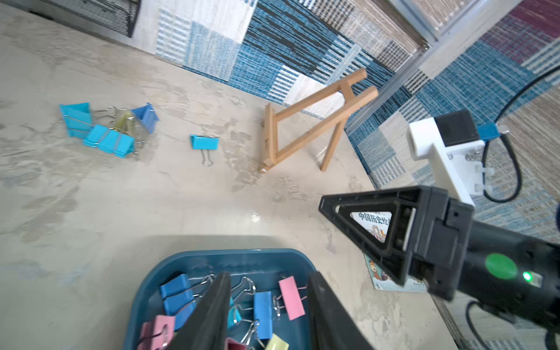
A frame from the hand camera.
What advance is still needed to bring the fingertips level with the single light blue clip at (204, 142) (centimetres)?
Approximately 30.6 cm.
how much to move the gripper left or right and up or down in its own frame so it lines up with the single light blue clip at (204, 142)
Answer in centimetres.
Left: 13.2 cm, then down: 4.2 cm.
